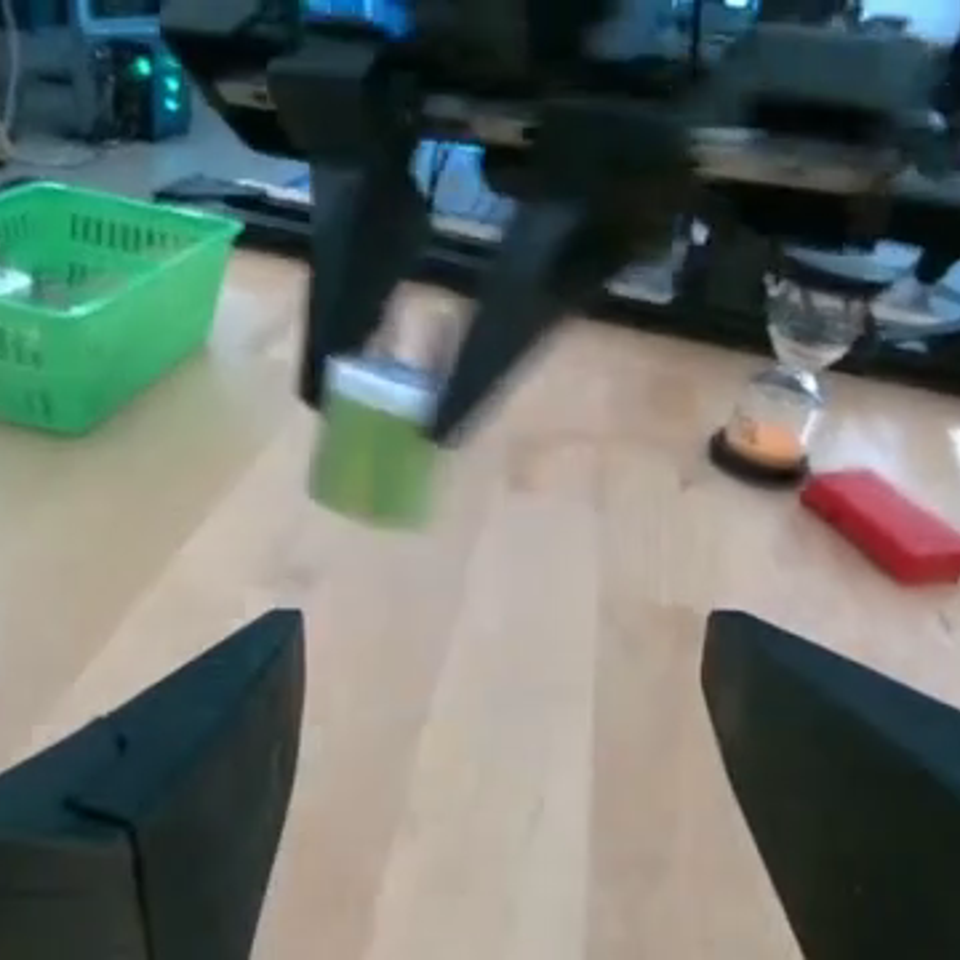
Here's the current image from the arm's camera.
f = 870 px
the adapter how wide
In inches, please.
1.1

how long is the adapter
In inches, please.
1.6

